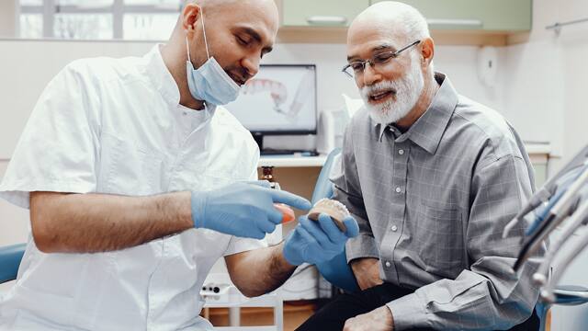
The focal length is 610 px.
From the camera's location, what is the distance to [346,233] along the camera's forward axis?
1.22 meters

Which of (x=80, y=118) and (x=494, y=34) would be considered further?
(x=494, y=34)

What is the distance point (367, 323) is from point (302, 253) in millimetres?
237

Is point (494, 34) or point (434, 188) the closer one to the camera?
point (434, 188)

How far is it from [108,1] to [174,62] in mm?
2054

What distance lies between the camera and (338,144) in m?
3.19

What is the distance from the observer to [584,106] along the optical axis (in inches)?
116

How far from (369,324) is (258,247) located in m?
0.32

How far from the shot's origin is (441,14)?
319 cm

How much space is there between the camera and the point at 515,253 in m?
1.27

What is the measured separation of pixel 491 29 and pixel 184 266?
2.53 meters

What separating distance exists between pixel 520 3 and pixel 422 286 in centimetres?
236

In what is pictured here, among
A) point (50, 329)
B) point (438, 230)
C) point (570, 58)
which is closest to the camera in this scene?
point (50, 329)

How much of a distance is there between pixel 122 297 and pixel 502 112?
287 centimetres

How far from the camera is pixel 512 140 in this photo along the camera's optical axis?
1387 millimetres

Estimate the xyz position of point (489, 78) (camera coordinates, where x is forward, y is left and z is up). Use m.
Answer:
(3.49, -1.12, 0.50)

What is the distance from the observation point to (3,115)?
291 cm

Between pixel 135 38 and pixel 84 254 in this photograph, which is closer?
pixel 84 254

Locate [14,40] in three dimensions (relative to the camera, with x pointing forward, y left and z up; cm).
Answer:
(294, 136, 60)

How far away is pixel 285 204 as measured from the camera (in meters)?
1.22

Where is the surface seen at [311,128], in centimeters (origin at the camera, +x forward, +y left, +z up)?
(325, -10, 20)

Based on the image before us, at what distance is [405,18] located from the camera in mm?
1534

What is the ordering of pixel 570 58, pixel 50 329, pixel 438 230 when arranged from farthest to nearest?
pixel 570 58
pixel 438 230
pixel 50 329
